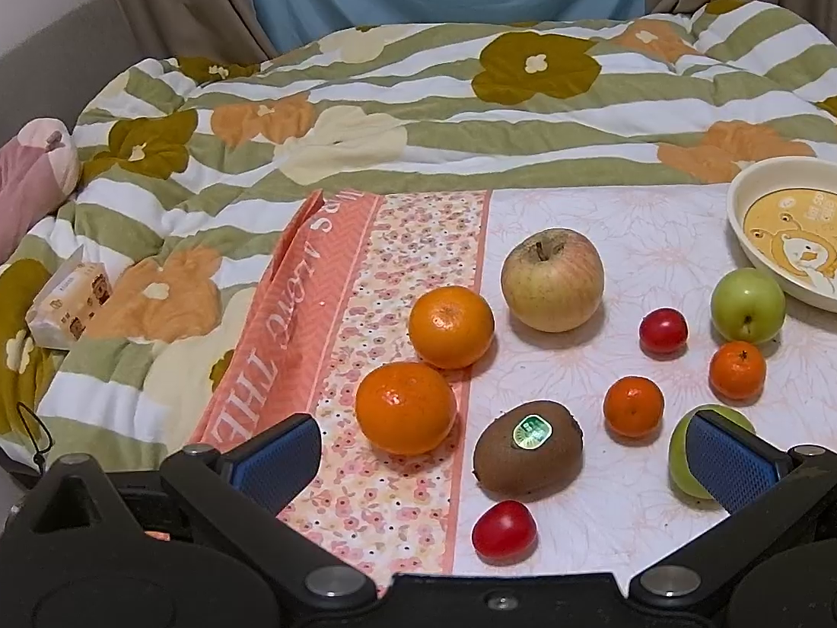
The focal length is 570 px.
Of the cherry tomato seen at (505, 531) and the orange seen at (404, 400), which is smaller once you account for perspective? the cherry tomato
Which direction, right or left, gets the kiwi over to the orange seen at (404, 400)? left
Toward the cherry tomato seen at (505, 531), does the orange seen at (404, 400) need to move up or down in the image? down
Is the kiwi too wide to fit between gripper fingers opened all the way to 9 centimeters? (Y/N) N
